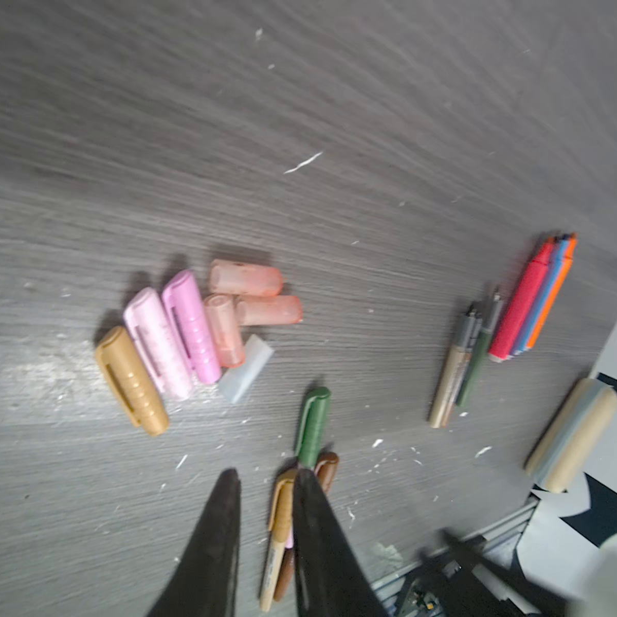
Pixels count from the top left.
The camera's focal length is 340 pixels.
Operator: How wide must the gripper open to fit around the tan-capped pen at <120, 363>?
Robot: 0.7 inches.
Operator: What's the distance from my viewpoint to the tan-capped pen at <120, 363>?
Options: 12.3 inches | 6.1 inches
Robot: 6.1 inches
